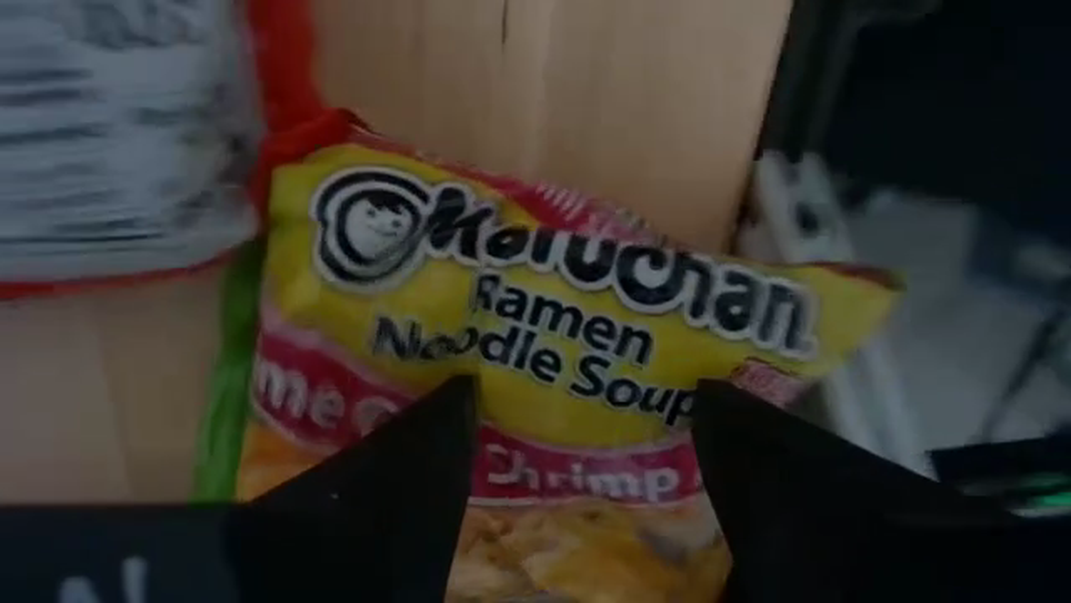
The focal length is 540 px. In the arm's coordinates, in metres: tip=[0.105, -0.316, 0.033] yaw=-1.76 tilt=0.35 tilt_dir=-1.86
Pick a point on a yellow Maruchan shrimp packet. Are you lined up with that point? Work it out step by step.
Yellow Maruchan shrimp packet: pixel (553, 386)
Spot straight below the gripper: (589, 401)
Error right in the image ≈ -0.008 m
Error up in the image ≈ 0.006 m
Image right, in the arm's axes = (cos(yaw), sin(yaw)) = (cos(-1.76), sin(-1.76)) = (-0.188, -0.982)
Image up, in the arm's axes = (-sin(yaw), cos(yaw)) = (0.982, -0.188)
Move = error right × image right + error up × image up = -0.008 × (-0.188, -0.982) + 0.006 × (0.982, -0.188) = (0.007, 0.007) m
Goal = tip + move = (0.105, -0.316) + (0.007, 0.007) = (0.112, -0.309) m
Length of the move = √(0.007² + 0.007²) = 0.010 m
Lined up (within 0.02 m)? 0.010 < 0.02, so yes
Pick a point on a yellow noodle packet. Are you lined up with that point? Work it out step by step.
Yellow noodle packet: pixel (569, 327)
Spot straight below the gripper: (589, 401)
Error right in the image ≈ -0.005 m
Error up in the image ≈ 0.018 m
Image right, in the arm's axes = (cos(yaw), sin(yaw)) = (cos(-1.76), sin(-1.76)) = (-0.188, -0.982)
Image up, in the arm's axes = (-sin(yaw), cos(yaw)) = (0.982, -0.188)
Move = error right × image right + error up × image up = -0.005 × (-0.188, -0.982) + 0.018 × (0.982, -0.188) = (0.019, 0.002) m
Goal = tip + move = (0.105, -0.316) + (0.019, 0.002) = (0.124, -0.314) m
Length of the move = √(0.019² + 0.002²) = 0.019 m
Lined up (within 0.02 m)? 0.019 < 0.02, so yes
